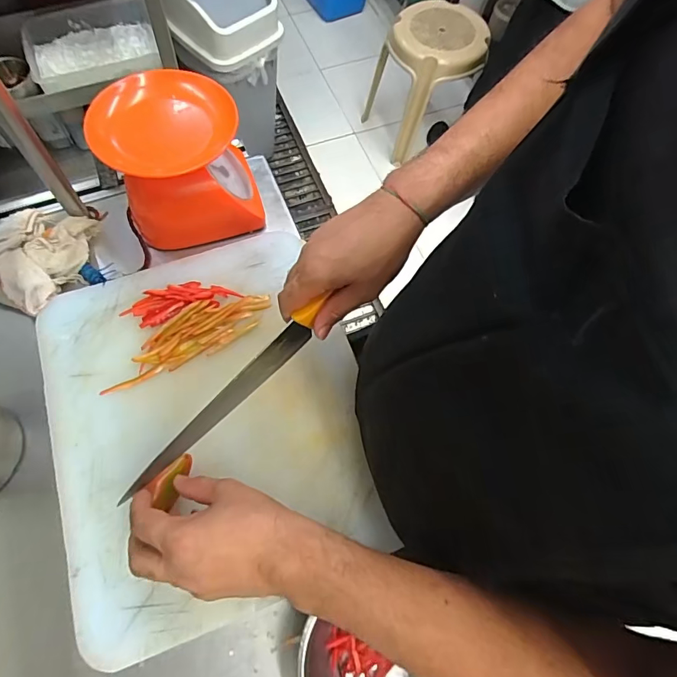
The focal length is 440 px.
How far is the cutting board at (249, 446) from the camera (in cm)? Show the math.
Opposite edges: (142, 271), (247, 618)
Physical size: about 40.2 cm
Apparent size = sqrt((247 - 142)^2 + (618 - 271)^2) = 363 px
Depth = focal length * physical size / apparent size = 440 * 40.2 / 363 = 48.7 cm
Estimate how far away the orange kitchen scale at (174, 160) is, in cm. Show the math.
Opposite edges: (147, 70), (194, 247)
Physical size: about 22.9 cm
Apparent size = sqrt((194 - 147)^2 + (247 - 70)^2) = 183 px
Depth = focal length * physical size / apparent size = 440 * 22.9 / 183 = 55.1 cm
